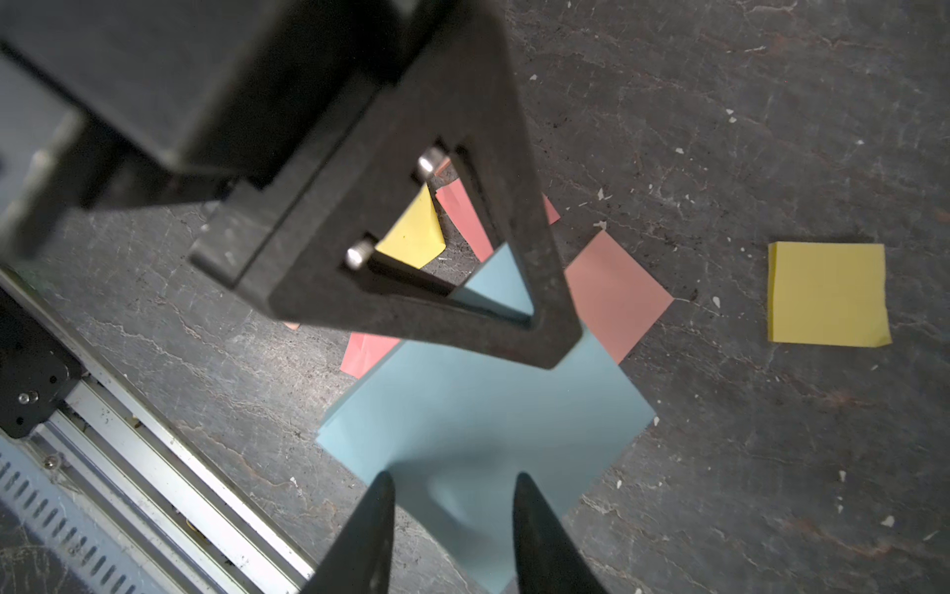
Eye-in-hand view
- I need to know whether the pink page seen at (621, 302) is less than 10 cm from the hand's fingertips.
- nope
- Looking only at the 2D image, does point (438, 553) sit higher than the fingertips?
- Nope.
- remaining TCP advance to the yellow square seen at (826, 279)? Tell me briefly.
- Something like 18.9 cm.
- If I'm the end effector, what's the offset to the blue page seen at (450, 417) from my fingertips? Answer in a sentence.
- Head 0.3 cm to the left, 1.4 cm up and 1.2 cm forward.
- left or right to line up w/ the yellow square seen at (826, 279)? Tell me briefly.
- From what I can see, right.
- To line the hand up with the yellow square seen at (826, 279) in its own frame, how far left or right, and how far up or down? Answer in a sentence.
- The sideways and vertical offset from the gripper's axis to the yellow square seen at (826, 279) is 29.9 cm to the right and 2.1 cm down.
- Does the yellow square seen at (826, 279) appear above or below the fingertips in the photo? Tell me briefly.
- In the photo, the yellow square seen at (826, 279) is above the fingertips.
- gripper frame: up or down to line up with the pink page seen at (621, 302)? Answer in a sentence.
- In the gripper's own frame, pointing straight at the pink page seen at (621, 302) requires the gripper to move down.
